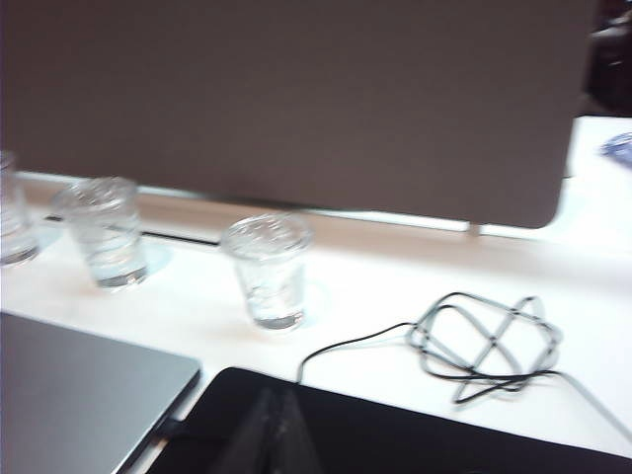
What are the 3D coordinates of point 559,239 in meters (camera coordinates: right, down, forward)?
(0.332, 0.005, 0.630)

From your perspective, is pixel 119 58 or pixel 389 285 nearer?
pixel 389 285

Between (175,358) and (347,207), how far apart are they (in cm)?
36.1

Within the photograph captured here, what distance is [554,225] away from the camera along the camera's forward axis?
2.185ft

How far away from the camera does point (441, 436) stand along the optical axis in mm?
356

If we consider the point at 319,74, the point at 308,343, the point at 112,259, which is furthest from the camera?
the point at 319,74

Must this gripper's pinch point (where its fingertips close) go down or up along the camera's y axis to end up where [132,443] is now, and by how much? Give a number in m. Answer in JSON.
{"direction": "down", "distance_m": 0.123}

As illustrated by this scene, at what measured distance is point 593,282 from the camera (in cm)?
53.5

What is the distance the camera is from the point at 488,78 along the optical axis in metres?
0.535

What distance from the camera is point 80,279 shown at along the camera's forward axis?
1.962 feet

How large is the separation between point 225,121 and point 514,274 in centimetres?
46.9

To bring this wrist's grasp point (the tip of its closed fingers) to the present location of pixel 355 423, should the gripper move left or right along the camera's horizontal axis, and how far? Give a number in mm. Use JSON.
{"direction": "right", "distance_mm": 37}

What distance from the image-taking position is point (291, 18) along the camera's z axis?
22.85 inches

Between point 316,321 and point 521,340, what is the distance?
21.2cm

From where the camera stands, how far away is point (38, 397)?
393mm

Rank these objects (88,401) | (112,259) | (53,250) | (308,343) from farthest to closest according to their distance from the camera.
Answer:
1. (53,250)
2. (112,259)
3. (308,343)
4. (88,401)

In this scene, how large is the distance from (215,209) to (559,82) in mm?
541

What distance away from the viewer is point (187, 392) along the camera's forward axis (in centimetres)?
39.9

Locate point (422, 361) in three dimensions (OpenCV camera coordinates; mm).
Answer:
(97, 122, 434)

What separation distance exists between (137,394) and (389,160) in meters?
0.427

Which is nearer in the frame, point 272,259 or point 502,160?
point 272,259

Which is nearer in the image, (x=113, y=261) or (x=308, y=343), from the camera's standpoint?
(x=308, y=343)

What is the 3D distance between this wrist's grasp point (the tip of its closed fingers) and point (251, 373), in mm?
348

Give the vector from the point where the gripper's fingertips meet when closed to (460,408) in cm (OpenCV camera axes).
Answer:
(12.7, 11.0, 28.8)

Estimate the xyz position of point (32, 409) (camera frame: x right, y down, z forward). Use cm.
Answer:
(-24.6, 14.8, 38.2)

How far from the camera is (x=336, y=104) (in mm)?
618

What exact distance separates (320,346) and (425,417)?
12.9 cm
